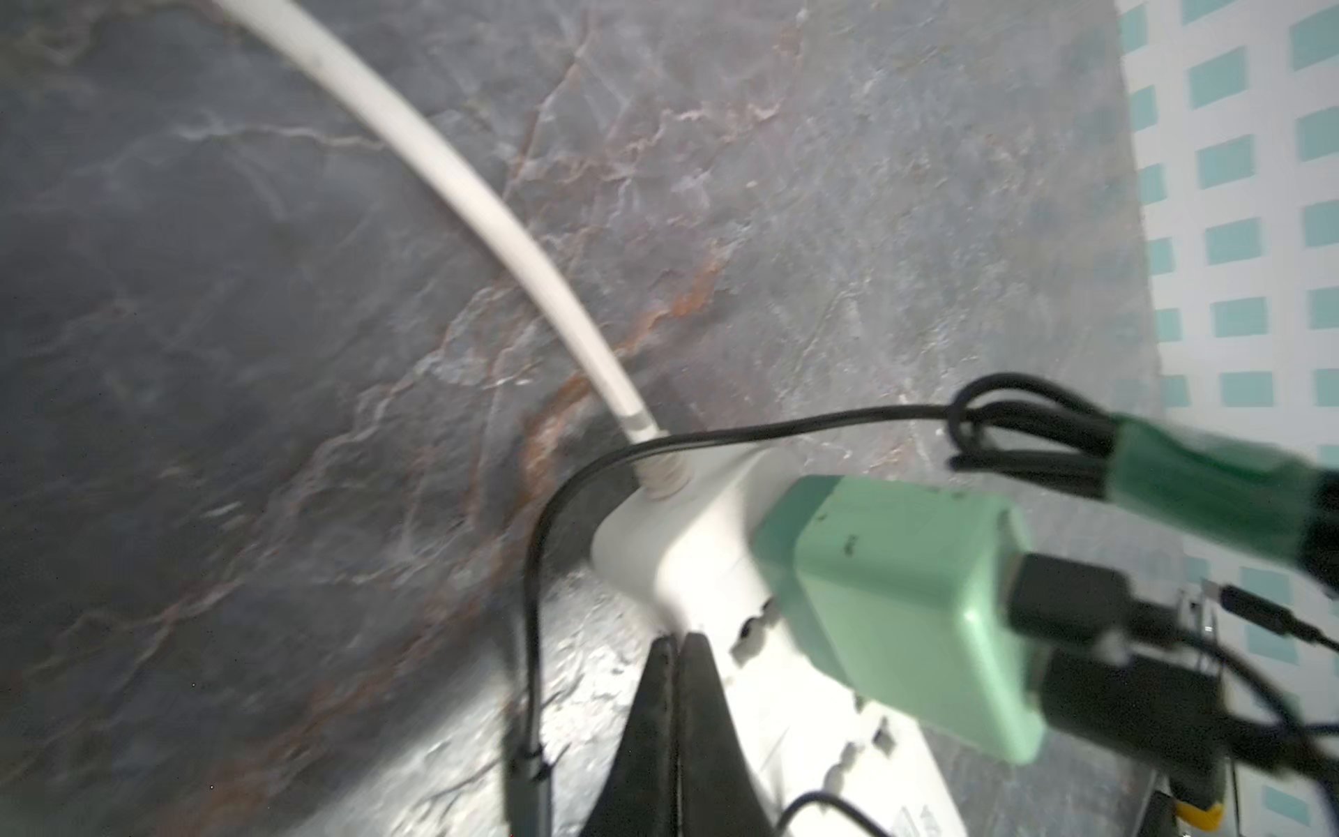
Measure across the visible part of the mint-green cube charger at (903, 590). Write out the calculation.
Real size ≈ 4.3 cm
Opposite edges: (889, 705), (917, 484)
Size in pixels = sqrt((917 - 889)^2 + (705 - 484)^2) = 223 px
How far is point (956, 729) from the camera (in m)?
0.084
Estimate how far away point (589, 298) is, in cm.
11.7
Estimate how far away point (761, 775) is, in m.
0.107
